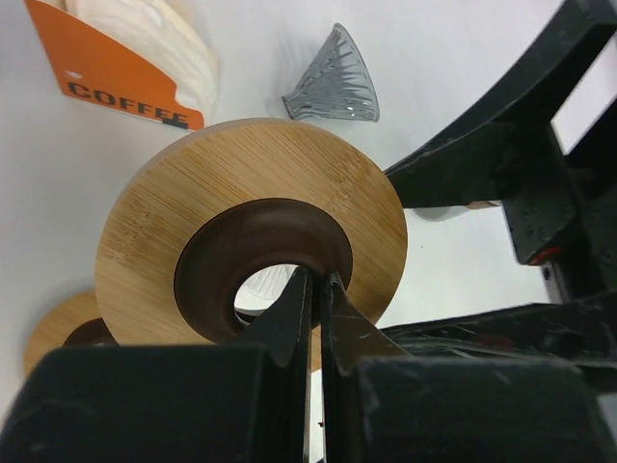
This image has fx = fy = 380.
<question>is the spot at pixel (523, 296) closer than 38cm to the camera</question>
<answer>no</answer>
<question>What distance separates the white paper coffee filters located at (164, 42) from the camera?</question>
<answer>It's 28.6cm away.</answer>
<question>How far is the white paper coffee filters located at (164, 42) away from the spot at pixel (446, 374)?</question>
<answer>That's roughly 32.4cm.</answer>
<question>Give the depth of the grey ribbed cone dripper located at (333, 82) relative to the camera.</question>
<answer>The grey ribbed cone dripper located at (333, 82) sits about 38.5cm away.</answer>
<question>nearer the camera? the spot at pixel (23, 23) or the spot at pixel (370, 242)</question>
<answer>The spot at pixel (370, 242), by the look of it.</answer>
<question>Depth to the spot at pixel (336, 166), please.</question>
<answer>The camera is 13.0cm from the spot at pixel (336, 166).</answer>
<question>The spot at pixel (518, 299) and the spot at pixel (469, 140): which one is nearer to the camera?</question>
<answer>The spot at pixel (469, 140) is nearer the lens.</answer>
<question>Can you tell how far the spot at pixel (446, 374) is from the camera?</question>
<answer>Around 3.2cm.</answer>
